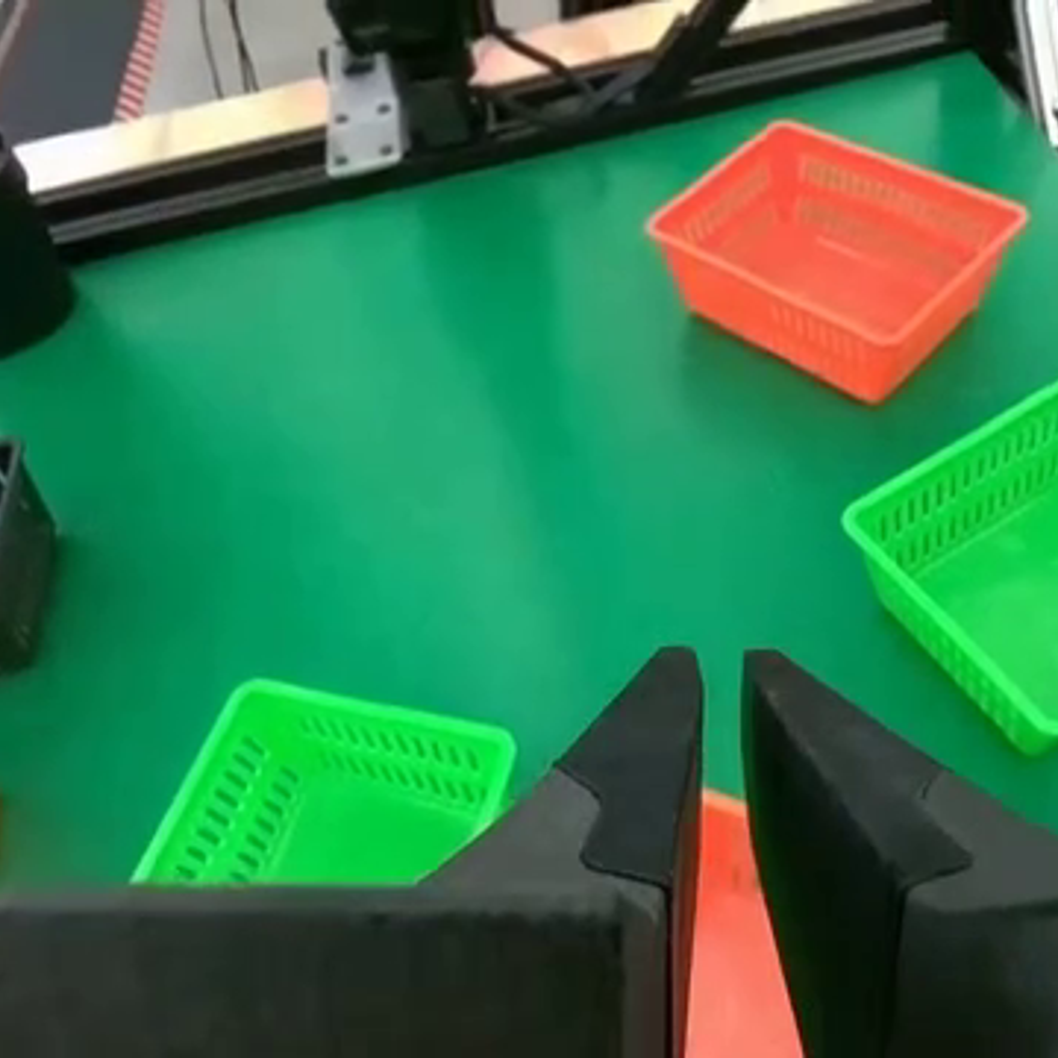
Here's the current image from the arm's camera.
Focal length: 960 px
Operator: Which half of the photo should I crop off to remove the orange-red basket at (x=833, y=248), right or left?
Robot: right
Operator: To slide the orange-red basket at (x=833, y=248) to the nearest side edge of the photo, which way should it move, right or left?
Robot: right
